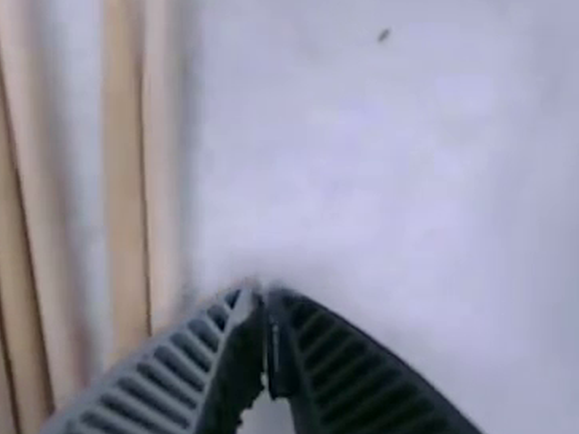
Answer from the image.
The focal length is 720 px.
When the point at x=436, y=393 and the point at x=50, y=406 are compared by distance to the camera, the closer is the point at x=436, y=393.
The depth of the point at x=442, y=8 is 107 mm.
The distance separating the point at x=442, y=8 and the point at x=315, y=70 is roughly 22 mm.
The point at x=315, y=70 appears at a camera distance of 112 mm.
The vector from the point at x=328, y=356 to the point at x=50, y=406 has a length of 61 mm.
